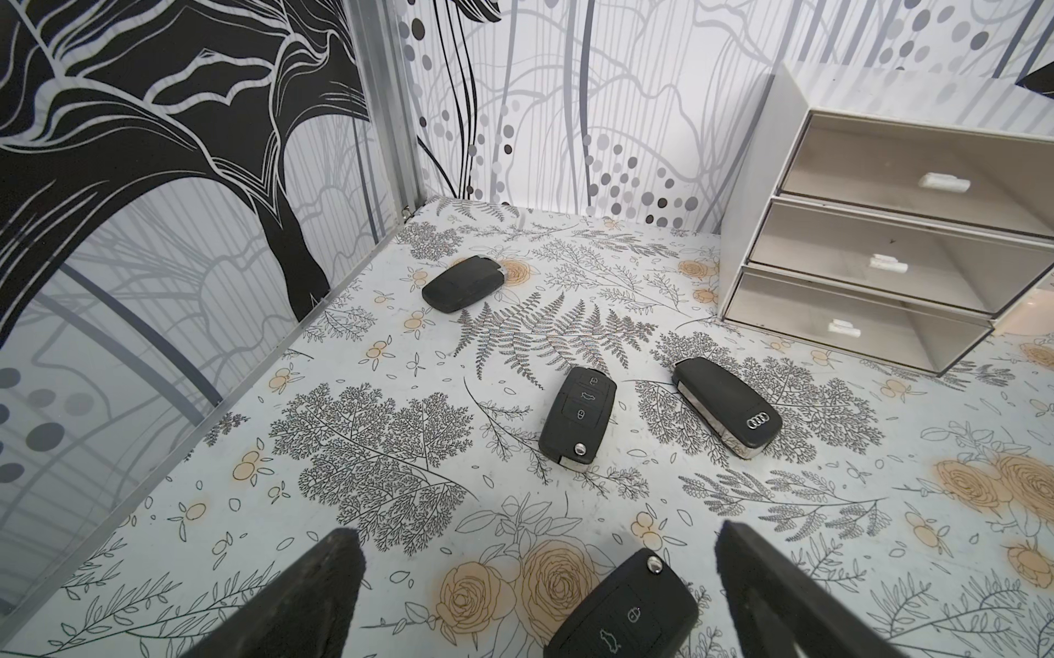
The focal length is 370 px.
Q1. What size is the car key near <576, 423> along its longest edge? No need to be exact. Tell me briefly.
A1. Estimated 7 cm.

Q2. How far is the car key near <576, 423> from me, looking through this camera? No need to be exact. Tell me briefly.
A2. About 22 cm.

Q3. Planning a pinch grasp on the car key near <576, 423>: how wide is it? No need to be exact. Answer in a sentence.
A3. I'd say 3 cm.

